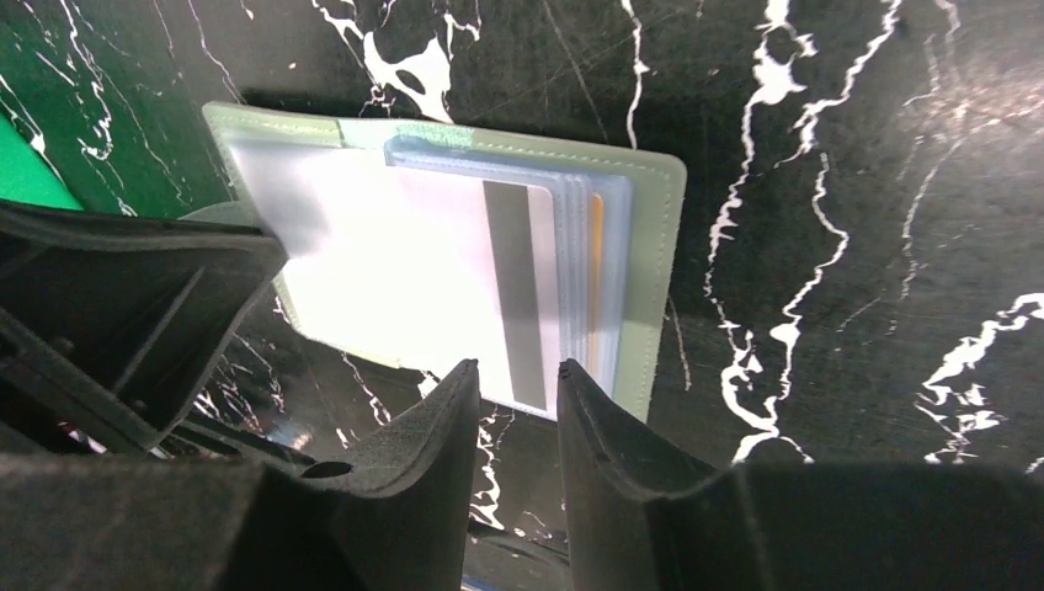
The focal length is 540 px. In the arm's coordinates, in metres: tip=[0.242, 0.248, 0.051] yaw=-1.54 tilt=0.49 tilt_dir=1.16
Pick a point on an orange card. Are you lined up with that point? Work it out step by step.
Orange card: at (595, 277)
Where the gripper would land: (534, 308)
Error right in the picture ~ 0.018 m
Error up in the picture ~ 0.017 m
Picture right, in the arm's axes = (cos(yaw), sin(yaw)) = (cos(-1.54), sin(-1.54)) = (0.031, -1.000)
Picture up, in the arm's axes = (-sin(yaw), cos(yaw)) = (1.000, 0.031)
Move = error right * picture right + error up * picture up = 0.018 * (0.031, -1.000) + 0.017 * (1.000, 0.031) = (0.018, -0.017) m
Goal = tip + move = (0.242, 0.248) + (0.018, -0.017) = (0.260, 0.231) m
Distance to move = sqrt(0.018**2 + (-0.017)**2) = 0.025 m
Lined up (within 0.02 m)? 0.025 >= 0.02, so no
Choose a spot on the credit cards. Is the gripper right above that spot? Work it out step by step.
Credit cards: at (517, 283)
Where the gripper would land: (534, 308)
Error right in the picture ~ -0.007 m
Error up in the picture ~ 0.008 m
Picture right, in the arm's axes = (cos(yaw), sin(yaw)) = (cos(-1.54), sin(-1.54)) = (0.031, -1.000)
Picture up, in the arm's axes = (-sin(yaw), cos(yaw)) = (1.000, 0.031)
Move = error right * picture right + error up * picture up = -0.007 * (0.031, -1.000) + 0.008 * (1.000, 0.031) = (0.008, 0.007) m
Goal = tip + move = (0.242, 0.248) + (0.008, 0.007) = (0.250, 0.255) m
Distance to move = sqrt(0.008**2 + 0.007**2) = 0.011 m
Lined up (within 0.02 m)? 0.011 < 0.02, so yes
